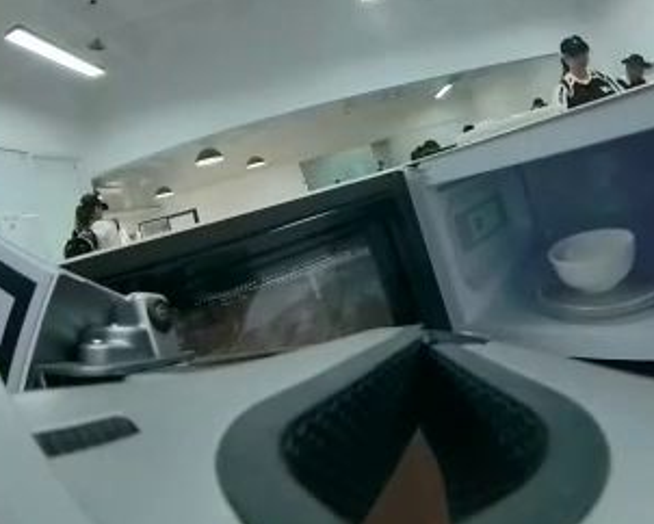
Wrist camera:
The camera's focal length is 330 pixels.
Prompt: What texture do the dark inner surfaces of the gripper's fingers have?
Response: They have a fine, bumpy, grid-like texture.

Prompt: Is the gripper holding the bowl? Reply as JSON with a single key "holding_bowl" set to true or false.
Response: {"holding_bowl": false}

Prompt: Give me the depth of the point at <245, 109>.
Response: about 3.54 m

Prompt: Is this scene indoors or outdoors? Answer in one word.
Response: Indoors

